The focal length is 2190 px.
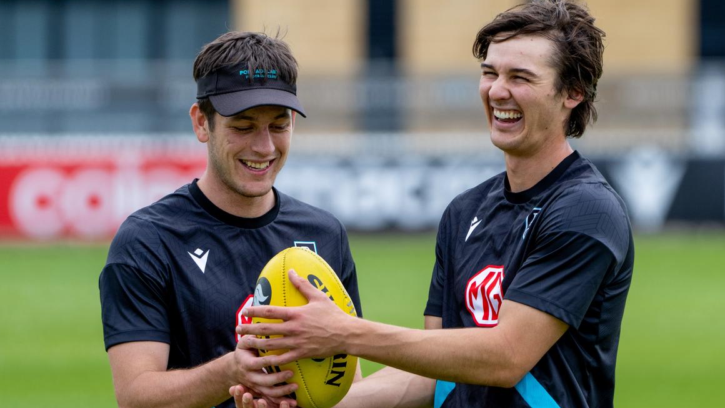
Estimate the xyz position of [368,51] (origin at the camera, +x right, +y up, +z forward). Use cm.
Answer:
(17, 447, 6424)

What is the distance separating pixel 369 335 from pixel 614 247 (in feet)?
3.05

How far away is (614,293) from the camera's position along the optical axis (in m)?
7.94

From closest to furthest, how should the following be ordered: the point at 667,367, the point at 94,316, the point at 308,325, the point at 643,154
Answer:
the point at 308,325 < the point at 667,367 < the point at 94,316 < the point at 643,154

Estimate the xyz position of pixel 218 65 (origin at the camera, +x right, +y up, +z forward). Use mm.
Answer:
(-556, 533, 8454)

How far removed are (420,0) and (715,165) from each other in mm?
21904

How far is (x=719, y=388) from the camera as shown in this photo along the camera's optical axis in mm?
19789

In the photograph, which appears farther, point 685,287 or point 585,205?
point 685,287

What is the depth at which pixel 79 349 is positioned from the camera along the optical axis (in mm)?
23576

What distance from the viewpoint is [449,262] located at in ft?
28.5

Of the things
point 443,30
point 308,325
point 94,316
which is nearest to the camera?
point 308,325

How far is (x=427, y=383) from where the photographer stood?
8993 mm

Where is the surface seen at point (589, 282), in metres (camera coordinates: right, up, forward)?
(0.79, -0.27, 7.65)

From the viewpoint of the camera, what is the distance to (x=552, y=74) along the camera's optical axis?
8130 millimetres

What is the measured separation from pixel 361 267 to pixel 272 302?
27.9m

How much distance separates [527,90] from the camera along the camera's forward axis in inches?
319

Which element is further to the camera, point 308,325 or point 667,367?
point 667,367

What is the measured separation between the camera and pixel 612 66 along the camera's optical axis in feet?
201

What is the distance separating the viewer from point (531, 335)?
24.8 ft

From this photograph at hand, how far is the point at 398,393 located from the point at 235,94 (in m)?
1.45

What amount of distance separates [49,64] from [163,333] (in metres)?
64.2

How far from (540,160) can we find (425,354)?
1084mm

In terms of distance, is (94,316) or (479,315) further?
(94,316)
